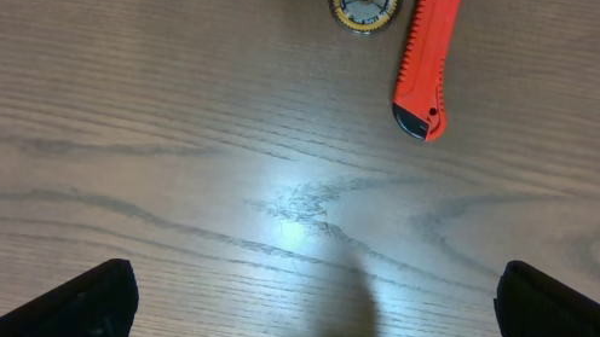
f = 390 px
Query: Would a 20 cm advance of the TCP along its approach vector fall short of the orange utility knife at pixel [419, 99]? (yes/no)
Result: No
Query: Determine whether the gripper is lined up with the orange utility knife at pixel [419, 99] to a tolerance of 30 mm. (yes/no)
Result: No
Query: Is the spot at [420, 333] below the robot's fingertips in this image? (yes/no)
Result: Yes
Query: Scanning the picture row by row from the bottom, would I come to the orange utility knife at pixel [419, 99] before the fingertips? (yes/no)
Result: No
